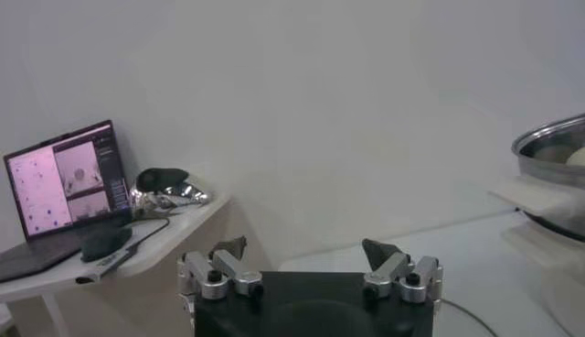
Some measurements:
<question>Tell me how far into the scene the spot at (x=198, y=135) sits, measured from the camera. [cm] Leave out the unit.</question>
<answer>73.4</answer>
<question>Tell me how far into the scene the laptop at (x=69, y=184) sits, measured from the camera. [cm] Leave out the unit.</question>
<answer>79.6</answer>
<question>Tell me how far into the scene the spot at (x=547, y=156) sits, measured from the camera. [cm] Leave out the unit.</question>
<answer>39.2</answer>
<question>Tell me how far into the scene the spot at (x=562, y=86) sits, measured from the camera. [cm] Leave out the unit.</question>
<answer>59.2</answer>
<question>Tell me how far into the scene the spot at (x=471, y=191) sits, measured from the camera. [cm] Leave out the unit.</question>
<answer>65.5</answer>
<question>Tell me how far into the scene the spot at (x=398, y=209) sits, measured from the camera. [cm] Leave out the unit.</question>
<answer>68.8</answer>
